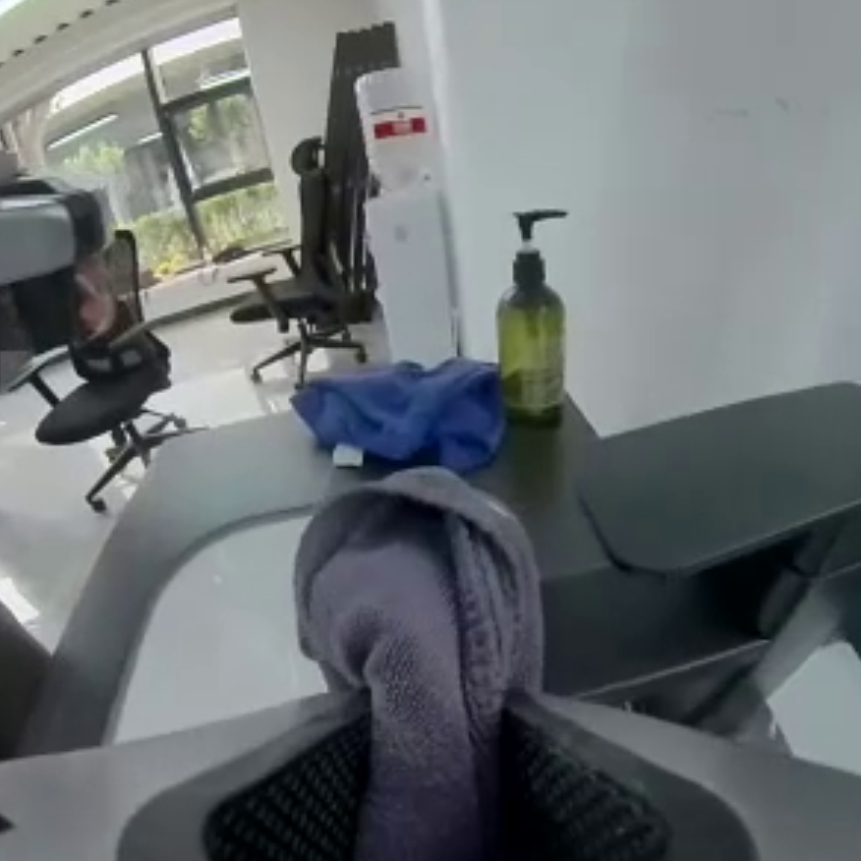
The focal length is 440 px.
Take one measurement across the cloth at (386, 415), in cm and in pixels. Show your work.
Real size: about 20.0 cm
Opposite edges: (299, 415), (502, 415)
Size in the image = 502 - 299 = 203 px
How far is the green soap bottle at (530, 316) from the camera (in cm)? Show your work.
Real size: about 18.3 cm
Opposite edges: (530, 210), (530, 423)
Size in the image = 423 - 210 = 213 px
Depth = focal length * real size / size in the image = 440 * 18.3 / 213 = 37.8 cm
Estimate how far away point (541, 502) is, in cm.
34.4
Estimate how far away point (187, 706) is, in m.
0.257
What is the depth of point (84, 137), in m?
2.870
